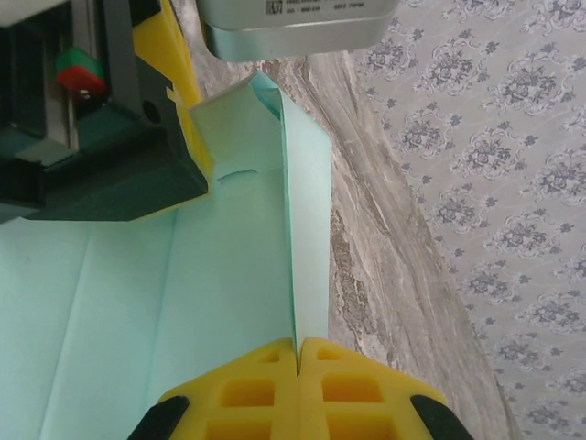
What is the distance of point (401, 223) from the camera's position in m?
0.438

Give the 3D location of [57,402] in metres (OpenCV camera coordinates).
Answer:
(-0.090, 0.069, 0.135)

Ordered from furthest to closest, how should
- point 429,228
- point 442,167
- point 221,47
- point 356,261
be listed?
point 429,228 > point 442,167 > point 356,261 > point 221,47

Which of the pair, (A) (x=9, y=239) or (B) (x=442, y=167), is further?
(B) (x=442, y=167)

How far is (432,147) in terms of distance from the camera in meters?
0.478

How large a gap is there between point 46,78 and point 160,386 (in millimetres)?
132

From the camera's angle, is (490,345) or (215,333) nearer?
(215,333)

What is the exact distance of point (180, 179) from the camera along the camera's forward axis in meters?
0.105

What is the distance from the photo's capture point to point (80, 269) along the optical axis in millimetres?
146

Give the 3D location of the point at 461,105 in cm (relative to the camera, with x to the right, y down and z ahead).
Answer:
(20.8, -14.3, 44.2)

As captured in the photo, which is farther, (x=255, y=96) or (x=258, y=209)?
(x=258, y=209)

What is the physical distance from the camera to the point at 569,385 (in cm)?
49.7

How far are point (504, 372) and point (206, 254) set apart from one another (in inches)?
22.57

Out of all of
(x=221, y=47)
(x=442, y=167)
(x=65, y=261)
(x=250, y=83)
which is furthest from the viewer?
(x=442, y=167)

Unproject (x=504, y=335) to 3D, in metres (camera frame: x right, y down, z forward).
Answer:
(0.308, 0.170, 0.521)

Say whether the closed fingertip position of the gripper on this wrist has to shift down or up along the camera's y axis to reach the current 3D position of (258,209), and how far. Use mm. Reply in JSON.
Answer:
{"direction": "up", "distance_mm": 40}

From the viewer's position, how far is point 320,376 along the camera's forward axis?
0.071 metres

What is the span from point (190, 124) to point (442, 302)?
43.0 centimetres

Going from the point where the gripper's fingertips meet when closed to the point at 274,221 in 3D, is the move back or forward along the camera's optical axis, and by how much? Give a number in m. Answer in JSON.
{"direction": "forward", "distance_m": 0.045}

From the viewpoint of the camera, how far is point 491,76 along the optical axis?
41.5 cm

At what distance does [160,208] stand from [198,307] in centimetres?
4.6

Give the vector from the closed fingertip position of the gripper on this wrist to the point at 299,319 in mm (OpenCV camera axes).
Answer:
(0, -11, -6)

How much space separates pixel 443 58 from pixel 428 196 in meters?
0.180

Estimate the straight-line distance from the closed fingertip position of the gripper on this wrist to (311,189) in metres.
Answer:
0.049

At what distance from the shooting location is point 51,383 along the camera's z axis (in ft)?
0.439

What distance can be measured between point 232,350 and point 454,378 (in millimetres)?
384

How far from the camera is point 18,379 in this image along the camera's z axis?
0.411 feet
